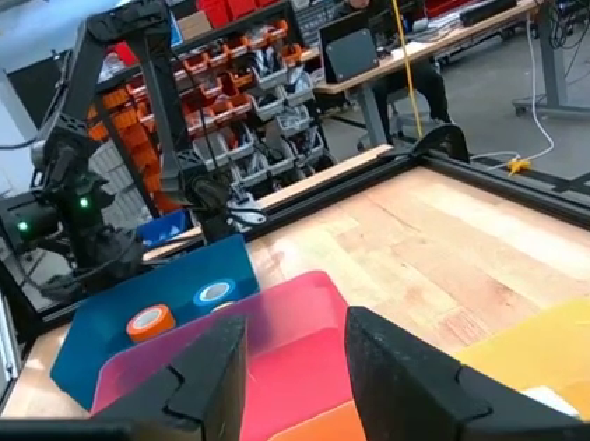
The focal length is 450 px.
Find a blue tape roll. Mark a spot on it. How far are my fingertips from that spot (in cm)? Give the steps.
Where the fingertips would meet: pixel (295, 327), depth ≈ 10.9 cm
Blue tape roll: pixel (218, 292), depth ≈ 60.2 cm
Ahead = object depth − fingertip depth = 60.2 − 10.9 = 49.3 cm
Right of the fingertips ≈ -5.4 cm
Down from the fingertips ≈ 3.7 cm
Straight-line distance = √(ahead² + right² + down²) = √(49.3² + (-5.4)² + 3.7²) = 49.7 cm
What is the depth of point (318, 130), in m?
2.521
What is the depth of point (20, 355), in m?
0.721
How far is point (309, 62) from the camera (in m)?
2.515
